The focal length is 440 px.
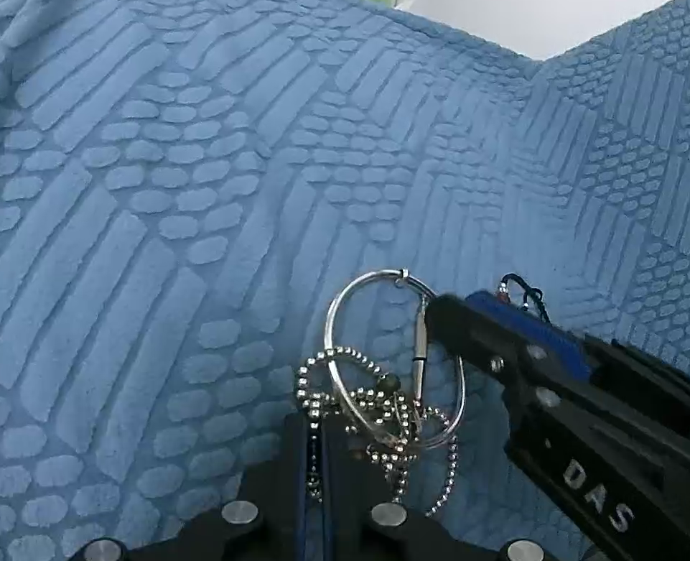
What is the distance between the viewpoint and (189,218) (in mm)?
126

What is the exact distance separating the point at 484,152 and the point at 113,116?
0.642 ft

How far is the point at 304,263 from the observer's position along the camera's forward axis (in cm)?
14.5

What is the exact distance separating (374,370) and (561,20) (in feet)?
1.580

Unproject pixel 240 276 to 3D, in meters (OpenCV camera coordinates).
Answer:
(-0.031, -0.001, 0.130)

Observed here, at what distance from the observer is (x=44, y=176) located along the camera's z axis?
4.10 inches

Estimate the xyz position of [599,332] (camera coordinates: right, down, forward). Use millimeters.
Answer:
(164, 30, 249)

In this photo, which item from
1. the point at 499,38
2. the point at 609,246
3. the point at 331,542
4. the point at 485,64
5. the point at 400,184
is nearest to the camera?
the point at 331,542

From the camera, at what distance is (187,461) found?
0.102 meters

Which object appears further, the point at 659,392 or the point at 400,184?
the point at 400,184

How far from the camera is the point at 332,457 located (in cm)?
10.1

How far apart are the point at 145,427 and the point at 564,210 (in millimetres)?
281

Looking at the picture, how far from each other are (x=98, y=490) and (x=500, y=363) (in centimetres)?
11.5

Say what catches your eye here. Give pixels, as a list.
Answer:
- ball chain [392,415]

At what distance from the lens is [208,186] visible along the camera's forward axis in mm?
134

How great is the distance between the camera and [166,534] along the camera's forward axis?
0.092 meters

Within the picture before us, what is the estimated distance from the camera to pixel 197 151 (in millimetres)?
136

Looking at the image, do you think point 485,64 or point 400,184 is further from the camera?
point 485,64
